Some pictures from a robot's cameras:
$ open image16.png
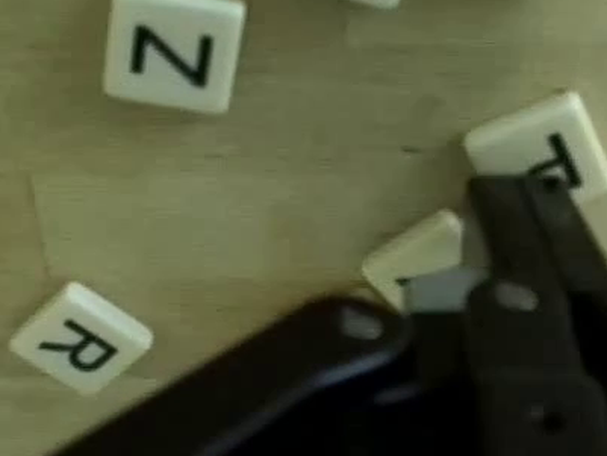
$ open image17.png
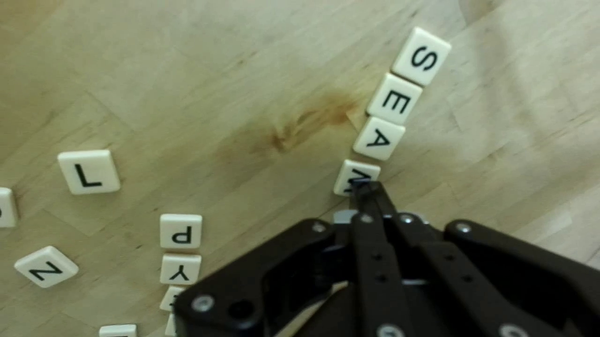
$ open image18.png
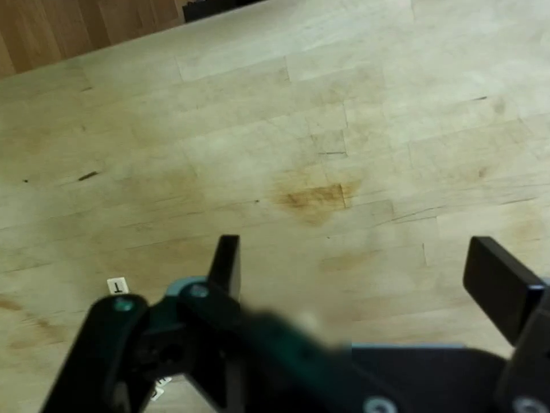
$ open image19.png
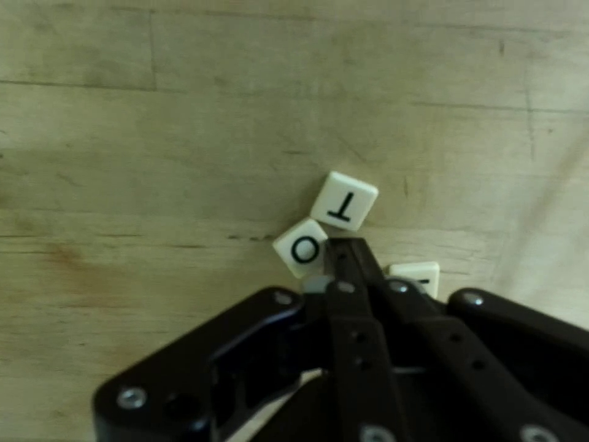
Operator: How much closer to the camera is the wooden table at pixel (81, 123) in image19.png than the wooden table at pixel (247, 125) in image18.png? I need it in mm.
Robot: 223
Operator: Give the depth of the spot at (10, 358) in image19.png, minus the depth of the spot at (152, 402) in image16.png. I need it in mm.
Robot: 90
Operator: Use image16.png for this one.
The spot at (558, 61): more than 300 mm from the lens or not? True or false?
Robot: False.
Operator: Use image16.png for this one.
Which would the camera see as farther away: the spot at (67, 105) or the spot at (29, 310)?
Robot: spot at (29, 310)
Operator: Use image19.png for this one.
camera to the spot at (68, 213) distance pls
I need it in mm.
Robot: 163
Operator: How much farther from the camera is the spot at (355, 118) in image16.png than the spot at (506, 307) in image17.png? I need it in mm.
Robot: 96
